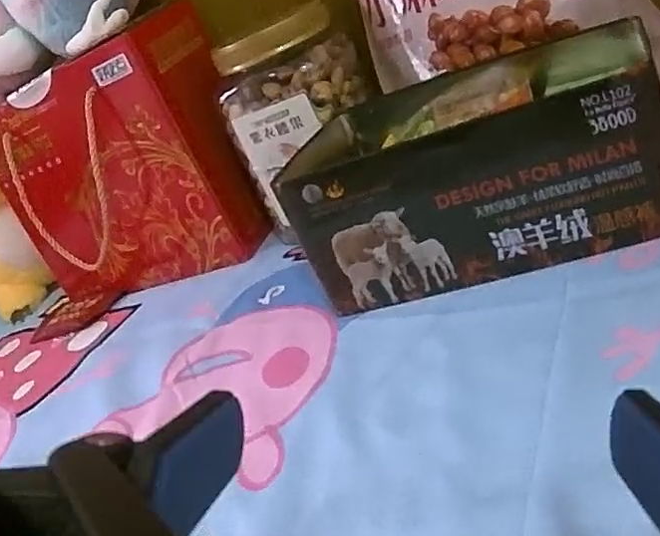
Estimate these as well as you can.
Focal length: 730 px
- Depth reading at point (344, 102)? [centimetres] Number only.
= 50.2
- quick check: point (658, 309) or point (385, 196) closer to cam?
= point (658, 309)
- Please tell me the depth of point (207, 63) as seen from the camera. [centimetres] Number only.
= 56.9
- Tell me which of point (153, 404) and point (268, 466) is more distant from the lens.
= point (153, 404)
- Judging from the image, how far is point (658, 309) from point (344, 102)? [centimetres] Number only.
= 28.1
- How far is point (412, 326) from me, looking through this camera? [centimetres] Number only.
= 37.3
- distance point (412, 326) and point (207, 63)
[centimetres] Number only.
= 30.6
